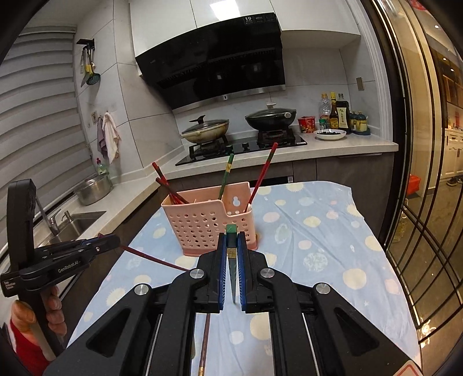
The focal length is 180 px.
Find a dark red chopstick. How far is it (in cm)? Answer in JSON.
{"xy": [275, 144], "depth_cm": 32.5}
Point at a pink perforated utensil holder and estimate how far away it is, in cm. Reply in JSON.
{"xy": [196, 222], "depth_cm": 36.1}
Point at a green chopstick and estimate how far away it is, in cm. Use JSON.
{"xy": [225, 176], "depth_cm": 37.3}
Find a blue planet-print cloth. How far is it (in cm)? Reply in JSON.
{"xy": [314, 235], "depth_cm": 38.2}
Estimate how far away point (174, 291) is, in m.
0.063
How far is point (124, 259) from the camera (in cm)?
43.2
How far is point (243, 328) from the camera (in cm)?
23.0
